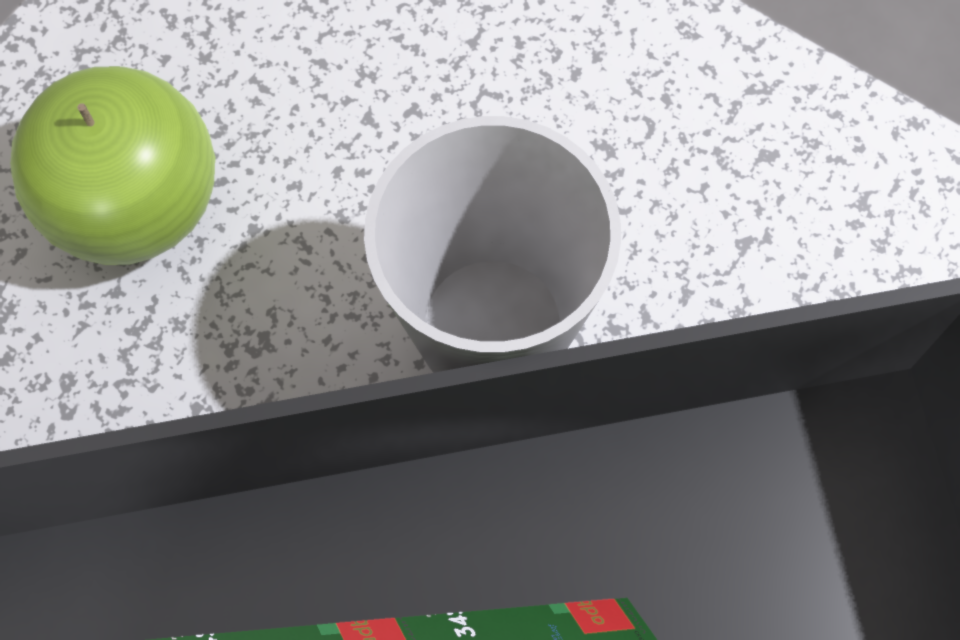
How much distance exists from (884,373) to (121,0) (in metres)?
0.300

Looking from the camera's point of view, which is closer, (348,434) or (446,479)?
(348,434)

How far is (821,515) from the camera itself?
449 mm

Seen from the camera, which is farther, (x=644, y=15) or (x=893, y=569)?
(x=644, y=15)

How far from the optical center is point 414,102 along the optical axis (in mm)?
504

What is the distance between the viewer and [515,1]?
0.517 meters

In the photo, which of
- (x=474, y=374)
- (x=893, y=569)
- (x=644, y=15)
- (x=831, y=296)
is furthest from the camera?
(x=644, y=15)

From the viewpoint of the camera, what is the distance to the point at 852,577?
0.442m

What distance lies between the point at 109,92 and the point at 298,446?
126 mm

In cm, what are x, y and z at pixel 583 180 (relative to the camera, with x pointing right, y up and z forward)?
(3.0, 4.0, 41.1)

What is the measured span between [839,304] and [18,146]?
25.4 centimetres

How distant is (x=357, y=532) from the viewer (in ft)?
1.471

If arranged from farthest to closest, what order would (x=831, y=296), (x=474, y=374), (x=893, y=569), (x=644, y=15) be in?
1. (x=644, y=15)
2. (x=831, y=296)
3. (x=893, y=569)
4. (x=474, y=374)

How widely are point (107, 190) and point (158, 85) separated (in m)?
0.041

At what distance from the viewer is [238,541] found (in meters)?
0.448

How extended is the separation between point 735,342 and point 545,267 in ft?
0.282

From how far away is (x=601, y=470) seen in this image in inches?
17.90

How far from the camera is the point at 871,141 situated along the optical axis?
49.7 centimetres

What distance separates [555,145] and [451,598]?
0.144 metres

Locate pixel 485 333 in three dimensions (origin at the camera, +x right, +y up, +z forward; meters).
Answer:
(0.002, -0.004, 0.470)

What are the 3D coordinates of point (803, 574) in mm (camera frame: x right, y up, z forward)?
(101, -79, 443)

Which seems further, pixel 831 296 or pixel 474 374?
pixel 831 296

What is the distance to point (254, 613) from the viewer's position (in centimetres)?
44.0
